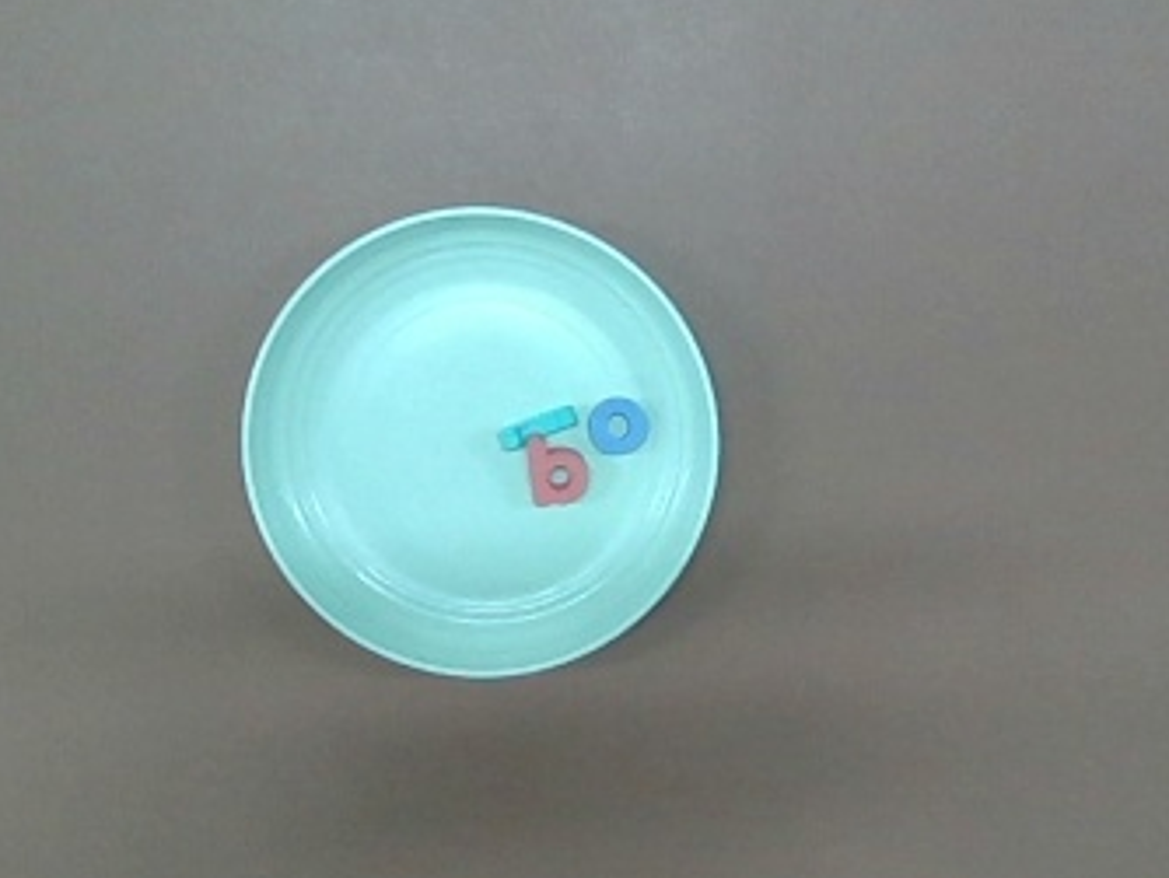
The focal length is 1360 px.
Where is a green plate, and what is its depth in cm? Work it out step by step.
Position in the image: (463, 323)
Opposite edges: (243, 442), (715, 442)
Apparent size = 715 - 243 = 472 px
Real size ~ 19.6 cm
Depth = focal length * real size / apparent size = 1360 * 19.6 / 472 = 56.5 cm
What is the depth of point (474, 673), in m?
0.575
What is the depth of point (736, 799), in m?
0.616
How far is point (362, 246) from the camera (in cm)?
54.7
